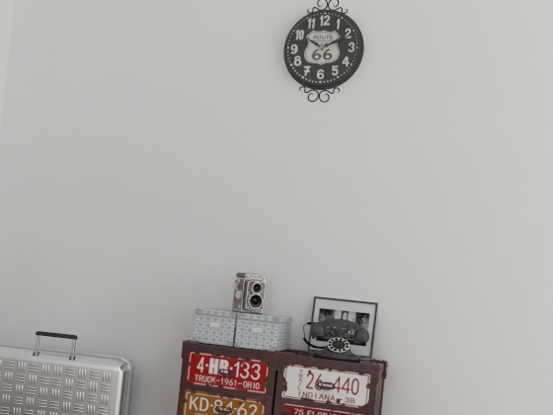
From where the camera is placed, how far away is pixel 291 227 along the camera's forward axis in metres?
3.57

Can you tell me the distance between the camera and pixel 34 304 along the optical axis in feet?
12.5

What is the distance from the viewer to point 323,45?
3597 mm

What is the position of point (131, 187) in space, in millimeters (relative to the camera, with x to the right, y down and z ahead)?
(-623, -87, 3753)

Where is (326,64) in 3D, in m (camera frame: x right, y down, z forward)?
(0.20, -0.57, 3.59)

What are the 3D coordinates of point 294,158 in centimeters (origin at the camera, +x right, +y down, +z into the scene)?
(7, -20, 360)

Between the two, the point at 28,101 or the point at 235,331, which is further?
the point at 28,101

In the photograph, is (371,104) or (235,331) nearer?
(235,331)

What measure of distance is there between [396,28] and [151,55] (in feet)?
3.42

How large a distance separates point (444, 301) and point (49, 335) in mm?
1563

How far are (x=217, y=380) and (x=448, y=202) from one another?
3.70ft

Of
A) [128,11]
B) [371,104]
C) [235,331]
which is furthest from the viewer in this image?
[128,11]

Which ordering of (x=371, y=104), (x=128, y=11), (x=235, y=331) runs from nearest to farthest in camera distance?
(x=235, y=331) < (x=371, y=104) < (x=128, y=11)

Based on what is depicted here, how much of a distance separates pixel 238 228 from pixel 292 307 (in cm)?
40

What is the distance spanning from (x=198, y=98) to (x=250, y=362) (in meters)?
1.16

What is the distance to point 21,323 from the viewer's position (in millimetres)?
3800

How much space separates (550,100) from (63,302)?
2153mm

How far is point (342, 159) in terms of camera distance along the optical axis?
356 centimetres

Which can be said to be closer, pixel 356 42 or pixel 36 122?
pixel 356 42

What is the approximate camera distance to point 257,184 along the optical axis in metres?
3.62

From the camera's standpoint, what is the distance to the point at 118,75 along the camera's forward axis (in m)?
3.82

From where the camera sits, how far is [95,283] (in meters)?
3.74

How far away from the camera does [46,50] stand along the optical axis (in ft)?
12.9
